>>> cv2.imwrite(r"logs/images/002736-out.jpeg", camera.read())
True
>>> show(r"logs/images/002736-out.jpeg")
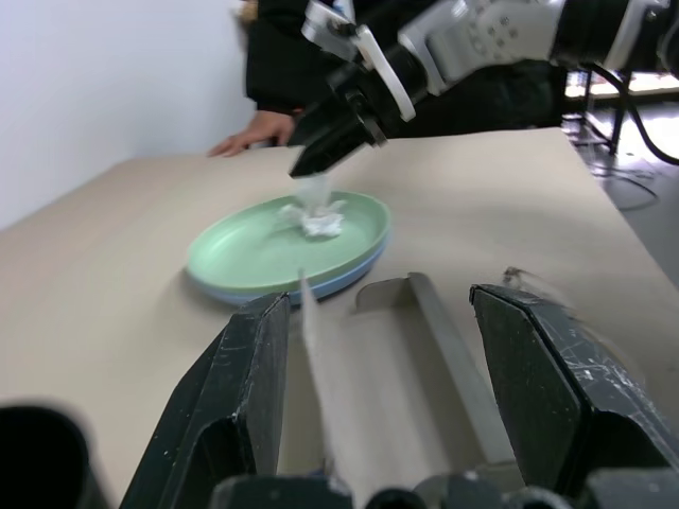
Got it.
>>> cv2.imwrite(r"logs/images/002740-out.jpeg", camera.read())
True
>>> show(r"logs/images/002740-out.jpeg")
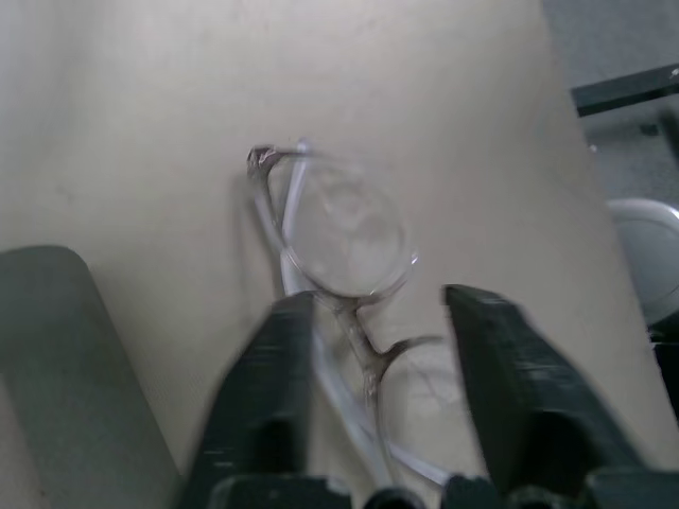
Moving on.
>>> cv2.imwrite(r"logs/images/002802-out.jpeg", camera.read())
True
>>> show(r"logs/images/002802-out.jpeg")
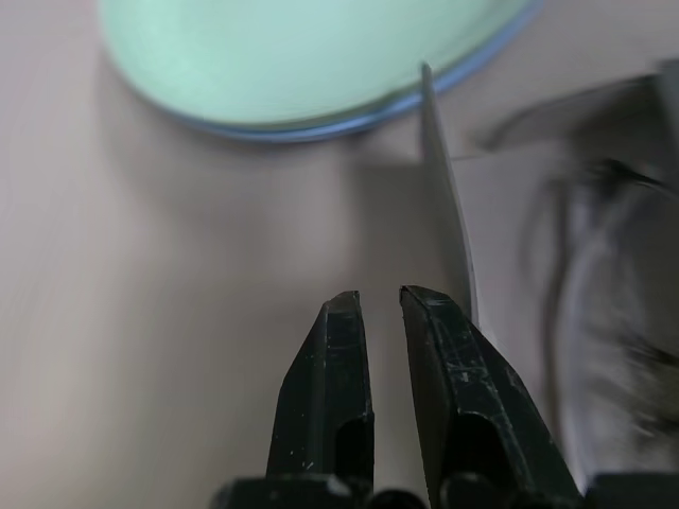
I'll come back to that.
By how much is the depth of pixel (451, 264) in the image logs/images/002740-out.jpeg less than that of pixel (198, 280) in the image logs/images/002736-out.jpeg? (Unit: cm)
20.4 cm

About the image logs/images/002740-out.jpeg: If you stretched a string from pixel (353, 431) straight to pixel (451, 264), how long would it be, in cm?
around 6.1 cm

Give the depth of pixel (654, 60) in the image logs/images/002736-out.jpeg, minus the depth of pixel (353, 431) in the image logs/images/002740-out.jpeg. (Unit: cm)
16.0 cm

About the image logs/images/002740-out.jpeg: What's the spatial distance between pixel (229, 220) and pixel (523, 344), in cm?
around 10.0 cm

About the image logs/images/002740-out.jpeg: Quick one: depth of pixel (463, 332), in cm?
around 9.2 cm

